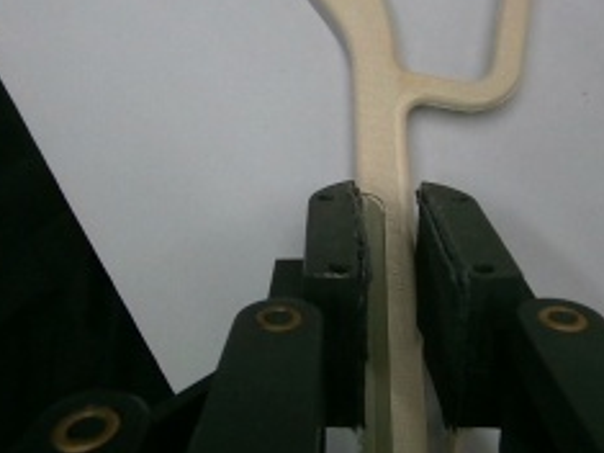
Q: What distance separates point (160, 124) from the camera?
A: 4.8 in
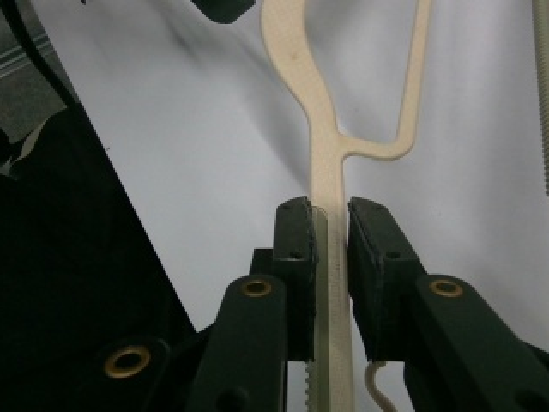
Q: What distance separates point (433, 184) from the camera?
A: 6.0 in
